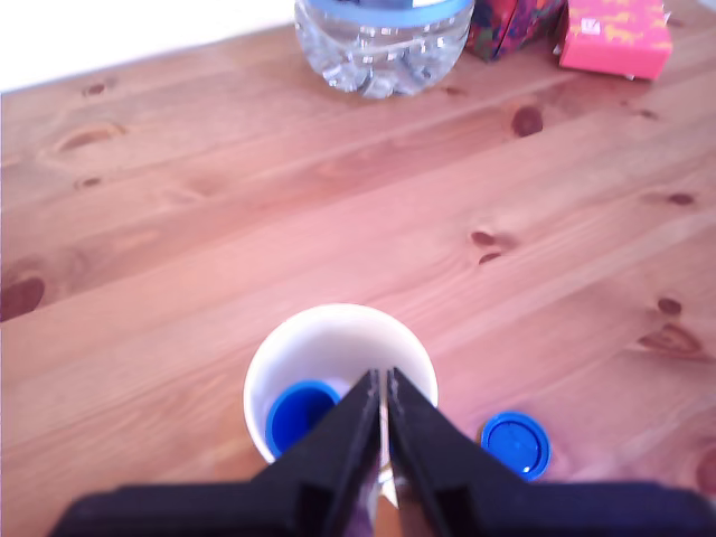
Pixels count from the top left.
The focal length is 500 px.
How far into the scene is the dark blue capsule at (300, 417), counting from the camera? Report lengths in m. About 0.231 m.
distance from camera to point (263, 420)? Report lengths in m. Depth: 0.215 m.
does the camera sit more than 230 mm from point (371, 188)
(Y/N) Y
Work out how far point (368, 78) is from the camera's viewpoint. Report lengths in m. 0.429 m, roughly.
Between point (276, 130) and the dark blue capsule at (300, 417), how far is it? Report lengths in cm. The distance is about 27.0 cm.
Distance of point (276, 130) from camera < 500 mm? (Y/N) Y
